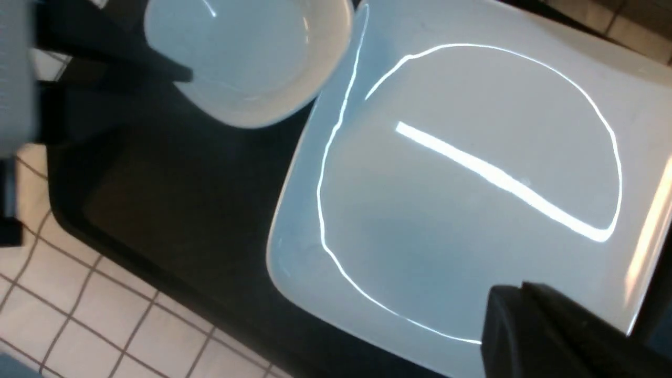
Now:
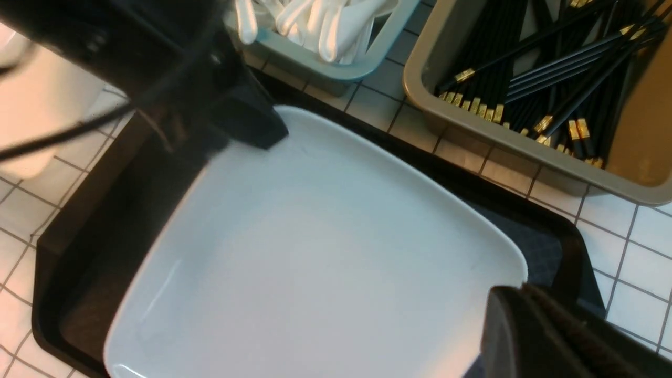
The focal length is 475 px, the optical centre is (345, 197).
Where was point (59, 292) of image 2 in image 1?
[76, 167]
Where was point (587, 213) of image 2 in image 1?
out of view
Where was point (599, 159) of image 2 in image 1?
out of view
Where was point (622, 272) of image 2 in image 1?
out of view
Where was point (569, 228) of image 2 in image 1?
out of view
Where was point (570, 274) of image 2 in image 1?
out of view
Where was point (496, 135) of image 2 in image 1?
out of view
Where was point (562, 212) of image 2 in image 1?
out of view
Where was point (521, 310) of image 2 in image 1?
on the gripper
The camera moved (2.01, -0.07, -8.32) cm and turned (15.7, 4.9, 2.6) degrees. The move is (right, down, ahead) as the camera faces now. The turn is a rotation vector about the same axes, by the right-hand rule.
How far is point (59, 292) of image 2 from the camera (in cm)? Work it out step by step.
In image 1: (76, 167)
Lens distortion: small
Corrected for the turn = (76, 167) rotated by (-15.7, -4.9, -2.6) degrees = (14, 315)
Shift in x = 14 - 59 = -45 px
Pixels from centre = 14 - 345 = -331 px
Depth = (focal length · move right - pixels from centre · move ahead) / shift = (475 · 2.01 - (-331) · (-8.32)) / (-45) = (954.75 - 2753.92) / (-45) = -1799.17 / (-45) = 40.0 cm
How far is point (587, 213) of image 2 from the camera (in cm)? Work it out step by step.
In image 1: out of view, so can't triangulate
Estimated depth ≈ 43.8 cm
